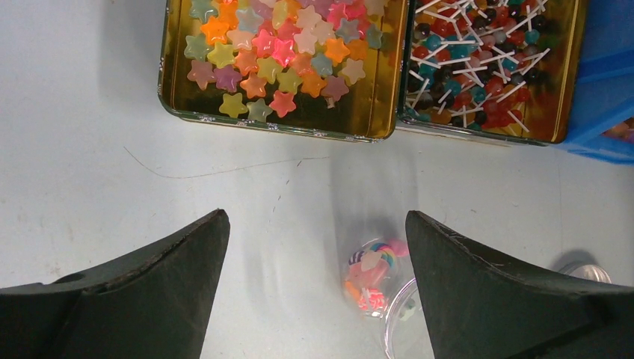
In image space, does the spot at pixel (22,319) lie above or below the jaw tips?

Below.

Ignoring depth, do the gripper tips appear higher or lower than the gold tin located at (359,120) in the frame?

Lower.

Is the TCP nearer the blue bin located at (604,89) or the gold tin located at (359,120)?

The gold tin.

